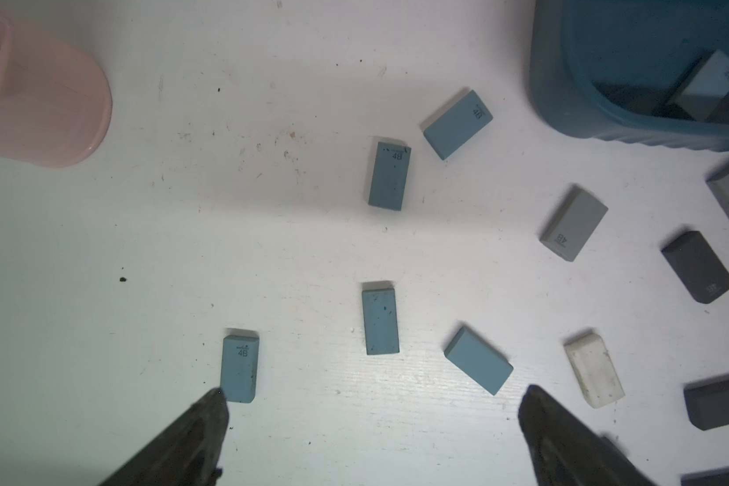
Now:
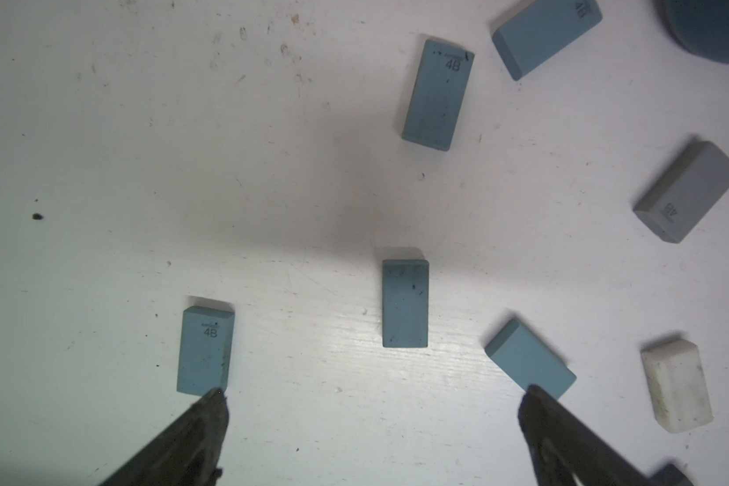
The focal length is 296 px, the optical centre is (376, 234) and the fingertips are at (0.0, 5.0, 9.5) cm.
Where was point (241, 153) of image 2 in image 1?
[260, 225]
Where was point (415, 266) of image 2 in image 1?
[385, 293]
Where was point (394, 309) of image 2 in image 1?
[372, 326]
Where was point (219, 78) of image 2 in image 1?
[244, 176]
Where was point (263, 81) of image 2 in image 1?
[273, 176]
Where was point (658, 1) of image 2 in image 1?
[532, 101]
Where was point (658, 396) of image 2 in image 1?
[580, 379]
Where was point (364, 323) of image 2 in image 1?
[352, 339]
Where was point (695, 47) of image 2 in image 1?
[558, 130]
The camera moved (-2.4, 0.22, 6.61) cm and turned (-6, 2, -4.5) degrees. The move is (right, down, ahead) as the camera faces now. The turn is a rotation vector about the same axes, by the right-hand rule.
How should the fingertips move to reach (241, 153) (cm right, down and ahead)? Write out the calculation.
In image 1: (260, 225)
Lens distortion: small, but non-square pixels can throw off triangulation
Estimated depth ≈ 15.6 cm
Right of the camera ≈ -7.1 cm
Down from the camera ≈ -4.0 cm
Offset = (right, down, depth) - fingertips = (-7.1, -4.0, 15.6) - (0.0, 5.0, 9.5) = (-7.1, -9.0, 6.1) cm
Between the fingers? no
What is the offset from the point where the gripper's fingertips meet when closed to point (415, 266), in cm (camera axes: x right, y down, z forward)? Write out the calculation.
In image 1: (385, 293)
Lens distortion: small
Corrected for the turn = (385, 293) rotated by (6, -2, 4.5) degrees = (371, 261)
Disparity in x = 371 - 415 = -44 px
Pixels from centre = 371 - 376 = -5 px
Depth = (focal length × move right - pixels from centre × move ahead) / disparity = (296 × (-2.4) - (-5) × 6.61) / (-44) = (-710.4 - (-33.05)) / (-44) = -677.35 / (-44) = 15.4 cm
Right of the camera = (x - centre x) × depth / focal length = (415 - 376) × 15.4 / 296 = 2.0 cm
Down from the camera = (y - centre y) × depth / focal length = (266 - 234) × 15.4 / 296 = 1.7 cm
Offset = (right, down, depth) - fingertips = (2.0, 1.7, 15.4) - (0.0, 5.0, 9.5) = (2.0, -3.3, 5.9) cm
Between the fingers? no
